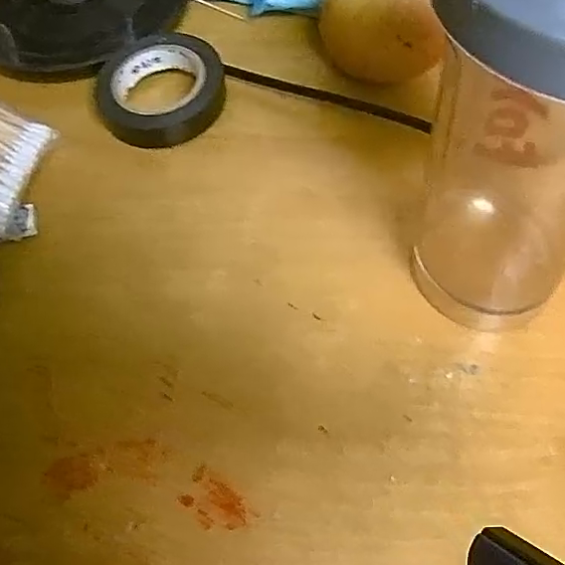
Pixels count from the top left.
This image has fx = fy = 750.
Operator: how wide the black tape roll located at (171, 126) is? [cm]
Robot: 7.3 centimeters.
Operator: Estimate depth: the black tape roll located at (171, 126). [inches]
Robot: 15.2 inches.
